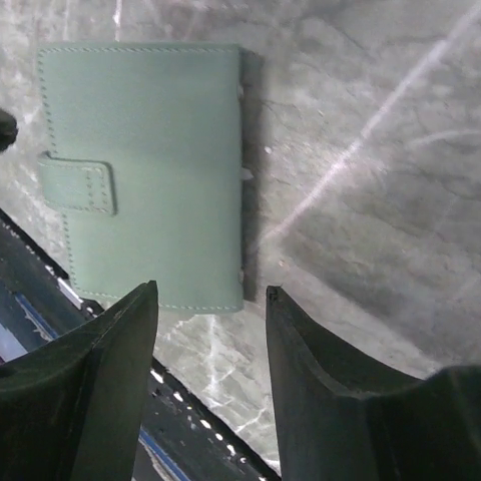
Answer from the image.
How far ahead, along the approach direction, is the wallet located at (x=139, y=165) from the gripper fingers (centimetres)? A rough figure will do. Roughly 4 centimetres ahead of the tips.
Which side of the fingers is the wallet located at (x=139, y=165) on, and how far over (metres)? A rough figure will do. Roughly 0.03 metres left.
